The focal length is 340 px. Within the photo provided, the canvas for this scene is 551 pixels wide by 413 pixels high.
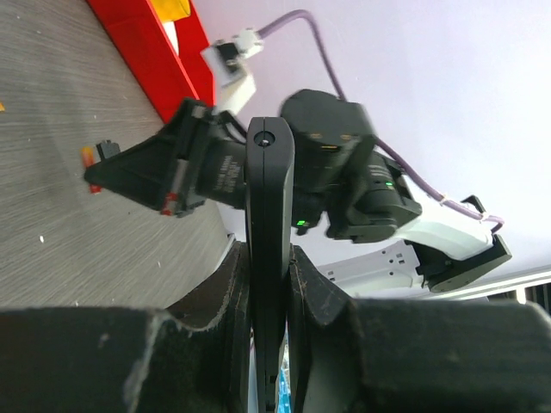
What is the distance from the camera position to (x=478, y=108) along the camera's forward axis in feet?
2.49

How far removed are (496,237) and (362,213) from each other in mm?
239

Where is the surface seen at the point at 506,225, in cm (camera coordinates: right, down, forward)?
(57.2, 4.3, 83.0)

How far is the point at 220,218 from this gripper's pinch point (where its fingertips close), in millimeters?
653

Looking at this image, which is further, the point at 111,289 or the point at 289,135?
the point at 111,289

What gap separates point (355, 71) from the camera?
75.2cm

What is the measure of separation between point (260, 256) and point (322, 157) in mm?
143

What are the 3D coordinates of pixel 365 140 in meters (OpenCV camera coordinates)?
(0.063, -0.048, 0.238)

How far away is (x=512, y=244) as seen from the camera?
843mm

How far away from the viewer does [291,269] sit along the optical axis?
0.11 metres

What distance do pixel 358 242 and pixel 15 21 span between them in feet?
1.19

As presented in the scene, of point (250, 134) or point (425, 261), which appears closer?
point (250, 134)

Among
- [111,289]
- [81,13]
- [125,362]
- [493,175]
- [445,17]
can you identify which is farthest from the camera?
[493,175]

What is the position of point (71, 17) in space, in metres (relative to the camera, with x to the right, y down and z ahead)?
(-0.233, -0.217, 0.379)

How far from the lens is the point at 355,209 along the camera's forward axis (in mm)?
287

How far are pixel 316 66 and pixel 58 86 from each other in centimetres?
55.9

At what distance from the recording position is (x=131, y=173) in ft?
0.96

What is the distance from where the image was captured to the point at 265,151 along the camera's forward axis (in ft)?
0.30

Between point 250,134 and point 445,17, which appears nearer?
point 250,134

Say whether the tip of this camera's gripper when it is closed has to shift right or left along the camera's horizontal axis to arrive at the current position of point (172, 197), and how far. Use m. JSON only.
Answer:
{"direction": "left", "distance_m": 0.082}

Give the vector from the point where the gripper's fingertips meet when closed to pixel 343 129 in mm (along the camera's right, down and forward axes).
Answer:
(49, -71, 78)

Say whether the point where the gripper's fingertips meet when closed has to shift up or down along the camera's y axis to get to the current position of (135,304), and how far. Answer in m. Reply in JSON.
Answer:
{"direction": "down", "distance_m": 0.086}

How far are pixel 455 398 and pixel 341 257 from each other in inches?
33.84

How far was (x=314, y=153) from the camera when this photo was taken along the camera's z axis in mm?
228

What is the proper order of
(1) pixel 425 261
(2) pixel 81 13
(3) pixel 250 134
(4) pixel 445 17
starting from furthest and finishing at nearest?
(4) pixel 445 17 → (1) pixel 425 261 → (2) pixel 81 13 → (3) pixel 250 134

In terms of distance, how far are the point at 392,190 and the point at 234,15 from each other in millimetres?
626

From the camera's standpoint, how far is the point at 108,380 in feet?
0.10
